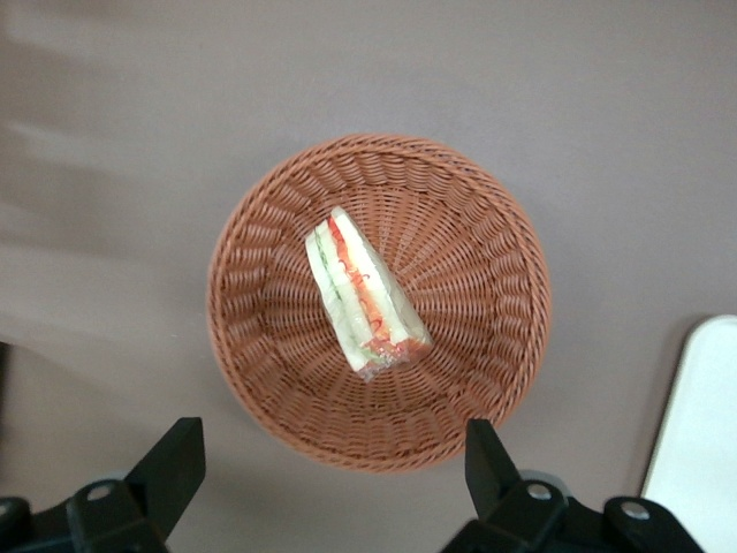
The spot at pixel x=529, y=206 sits 416 millimeters from the camera.
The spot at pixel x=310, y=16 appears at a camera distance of 408 millimeters.
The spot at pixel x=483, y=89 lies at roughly 406 millimeters from the camera.
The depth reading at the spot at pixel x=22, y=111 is 435 millimeters.
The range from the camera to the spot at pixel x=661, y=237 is 412 millimeters.
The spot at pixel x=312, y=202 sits 415 millimeters from the camera.
